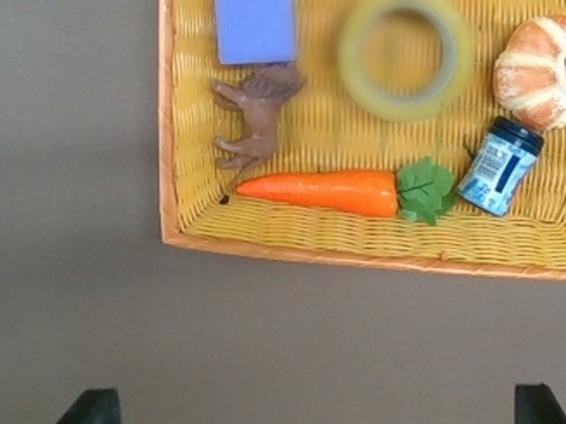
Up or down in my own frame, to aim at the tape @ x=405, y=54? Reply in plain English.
Per the wrist feed, pointing the jaws at the tape @ x=405, y=54 needs a move up.
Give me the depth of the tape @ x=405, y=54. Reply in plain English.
The range from the camera to the tape @ x=405, y=54 is 58.7 centimeters.
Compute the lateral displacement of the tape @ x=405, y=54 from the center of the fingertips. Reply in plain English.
The arm's lateral step to align the jaws with the tape @ x=405, y=54 is 5.1 centimeters right.
